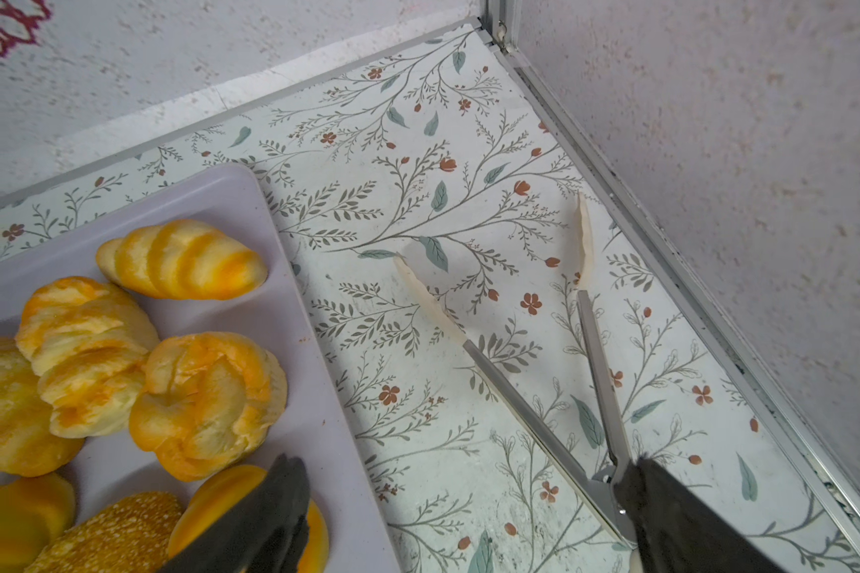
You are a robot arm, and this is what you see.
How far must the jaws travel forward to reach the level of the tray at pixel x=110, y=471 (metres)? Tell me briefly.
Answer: Still 0.097 m.
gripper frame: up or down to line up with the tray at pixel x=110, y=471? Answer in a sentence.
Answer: It's down.
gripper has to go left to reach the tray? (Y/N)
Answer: Y
